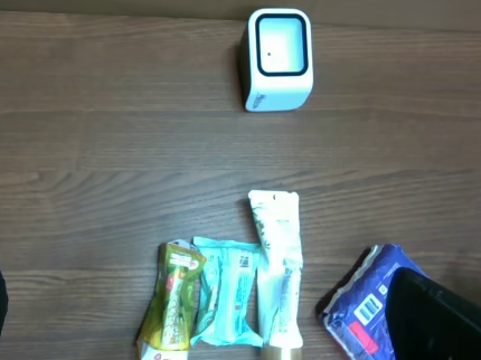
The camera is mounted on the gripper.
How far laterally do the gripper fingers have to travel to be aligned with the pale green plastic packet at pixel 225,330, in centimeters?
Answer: right by 3.9
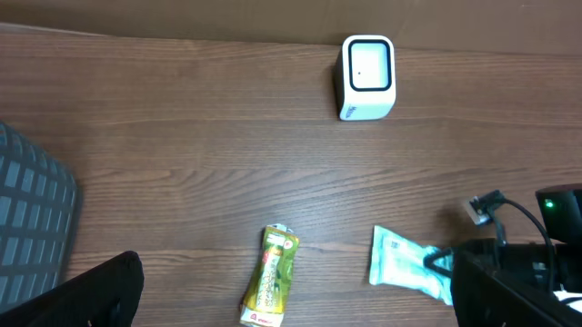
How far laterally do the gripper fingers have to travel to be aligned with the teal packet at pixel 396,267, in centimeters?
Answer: right by 15.7
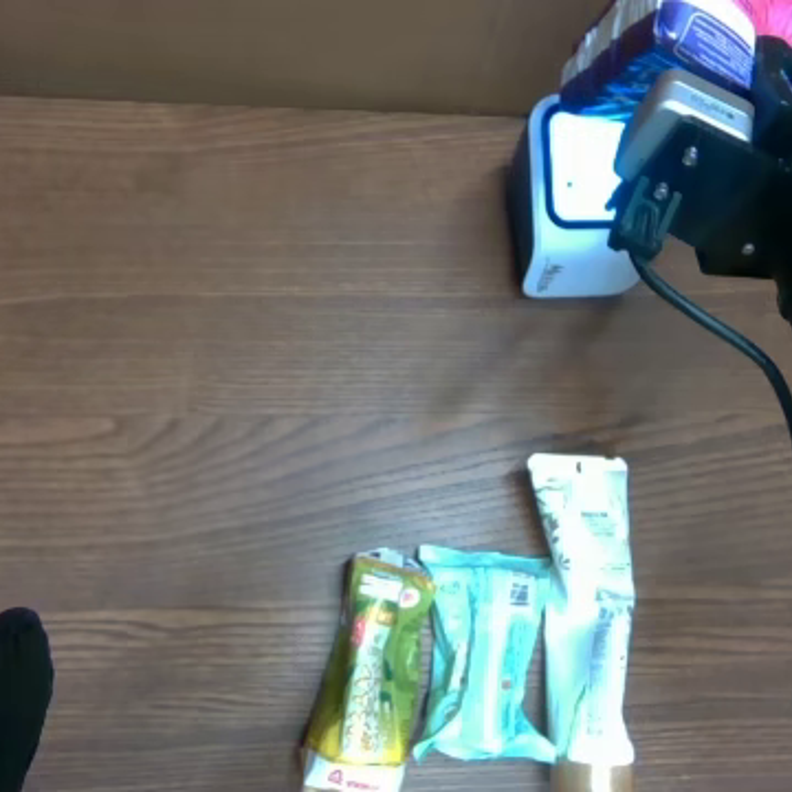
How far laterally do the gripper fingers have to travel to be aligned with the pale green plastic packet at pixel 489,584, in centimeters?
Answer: right by 4.8
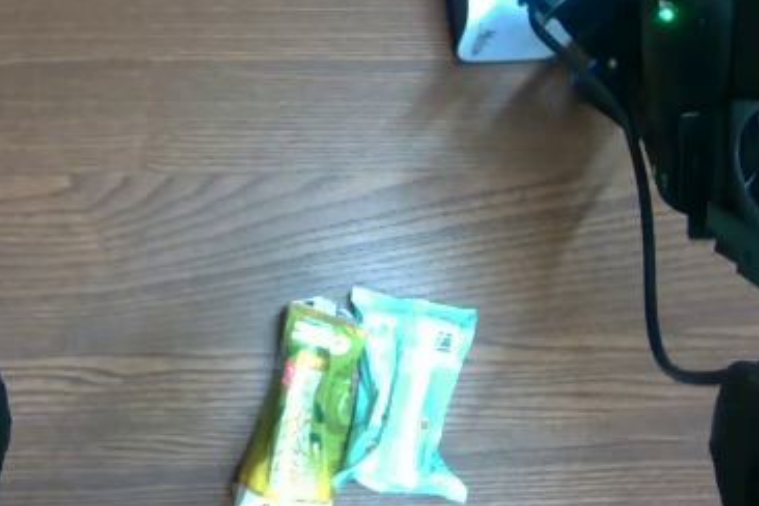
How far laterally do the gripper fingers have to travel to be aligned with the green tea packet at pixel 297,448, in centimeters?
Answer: left by 3.1
